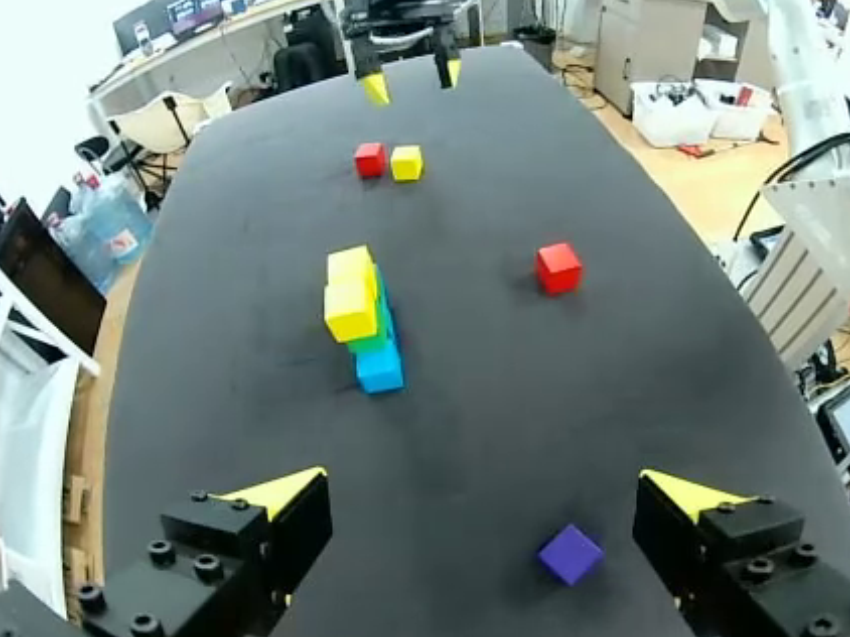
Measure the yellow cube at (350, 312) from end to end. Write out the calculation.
True size ≈ 4.1 cm
Opposite edges: (347, 280), (353, 338)
Apparent size = √((353 - 347)² + (338 - 280)²) = 58 px
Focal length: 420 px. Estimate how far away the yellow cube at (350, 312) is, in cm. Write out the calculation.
Depth = focal length · true size / apparent size = 420 · 4.1 / 58 = 29.7 cm
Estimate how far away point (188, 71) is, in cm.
220.2
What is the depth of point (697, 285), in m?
0.384
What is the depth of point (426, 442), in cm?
31.2
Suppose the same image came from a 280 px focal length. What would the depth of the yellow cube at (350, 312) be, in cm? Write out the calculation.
Depth = focal length · true size / apparent size = 280 · 4.1 / 58 = 19.8 cm
